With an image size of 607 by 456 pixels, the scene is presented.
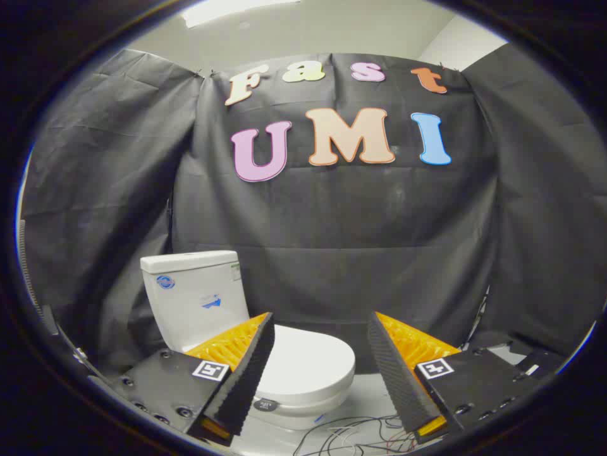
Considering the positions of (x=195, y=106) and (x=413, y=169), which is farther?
(x=195, y=106)

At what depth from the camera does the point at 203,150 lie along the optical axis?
915mm

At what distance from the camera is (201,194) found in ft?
3.007

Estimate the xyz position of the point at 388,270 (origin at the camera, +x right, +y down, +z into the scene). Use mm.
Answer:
(335, 191, 756)

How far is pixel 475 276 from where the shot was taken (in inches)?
25.67

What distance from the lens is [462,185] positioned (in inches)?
26.59

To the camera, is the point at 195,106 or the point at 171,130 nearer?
the point at 171,130

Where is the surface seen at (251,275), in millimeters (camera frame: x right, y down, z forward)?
(-233, 234, 872)

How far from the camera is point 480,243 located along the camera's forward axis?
0.647m

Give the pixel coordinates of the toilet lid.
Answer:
(305,361)

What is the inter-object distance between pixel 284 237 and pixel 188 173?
0.646m

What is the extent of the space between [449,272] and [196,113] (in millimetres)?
1593

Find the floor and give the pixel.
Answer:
[368,396]

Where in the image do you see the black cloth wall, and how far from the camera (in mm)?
(346, 221), 783 mm

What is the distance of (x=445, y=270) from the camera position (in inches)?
27.40

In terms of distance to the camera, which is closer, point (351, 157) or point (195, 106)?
point (351, 157)

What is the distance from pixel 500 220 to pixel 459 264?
32.0cm

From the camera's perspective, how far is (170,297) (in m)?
0.488

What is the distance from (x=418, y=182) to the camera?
0.714 m

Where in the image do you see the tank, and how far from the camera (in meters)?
(194, 297), 0.563 meters

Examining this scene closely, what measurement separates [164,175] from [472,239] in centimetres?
147.0
